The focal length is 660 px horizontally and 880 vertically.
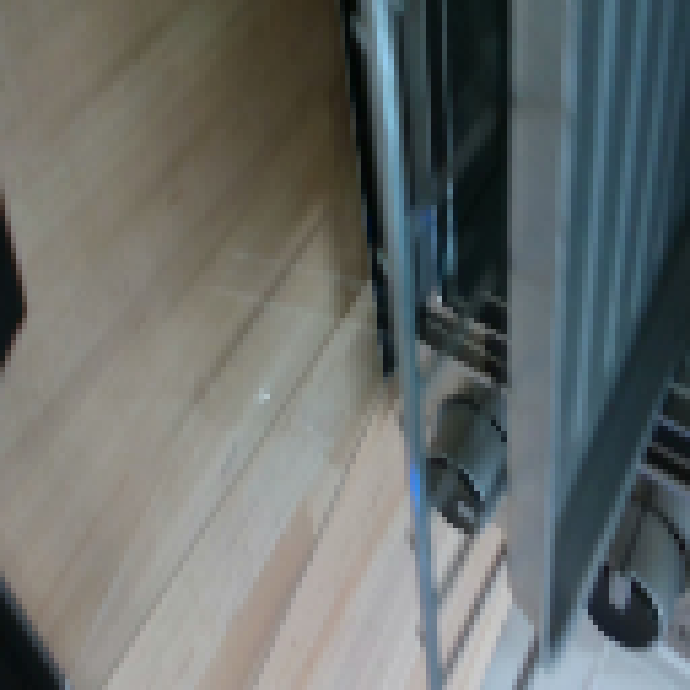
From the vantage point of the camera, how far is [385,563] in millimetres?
358

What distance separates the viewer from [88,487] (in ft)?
0.56

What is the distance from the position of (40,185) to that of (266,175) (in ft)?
0.24

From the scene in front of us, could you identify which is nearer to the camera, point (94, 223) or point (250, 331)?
point (94, 223)

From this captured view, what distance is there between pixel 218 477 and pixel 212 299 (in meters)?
0.05

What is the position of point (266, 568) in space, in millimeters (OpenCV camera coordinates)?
(-30, 63, 250)

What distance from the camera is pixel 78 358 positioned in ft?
0.52

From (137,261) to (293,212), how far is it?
0.204 feet

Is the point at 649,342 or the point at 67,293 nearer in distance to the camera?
the point at 67,293

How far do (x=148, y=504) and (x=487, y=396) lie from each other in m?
0.14

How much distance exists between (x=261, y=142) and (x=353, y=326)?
0.276ft

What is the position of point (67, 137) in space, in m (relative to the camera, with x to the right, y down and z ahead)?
(-0.059, -0.033, 0.142)

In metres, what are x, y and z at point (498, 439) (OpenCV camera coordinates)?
(0.059, 0.028, 0.258)

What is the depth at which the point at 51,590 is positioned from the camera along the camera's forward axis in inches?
6.56

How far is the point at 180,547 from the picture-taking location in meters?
0.20

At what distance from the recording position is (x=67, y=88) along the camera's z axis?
0.459ft

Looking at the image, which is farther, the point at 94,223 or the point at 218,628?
the point at 218,628

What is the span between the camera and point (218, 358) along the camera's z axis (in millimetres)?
200

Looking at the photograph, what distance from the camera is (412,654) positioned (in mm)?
437

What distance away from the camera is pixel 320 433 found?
26.2 cm

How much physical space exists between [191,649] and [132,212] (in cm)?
11.6
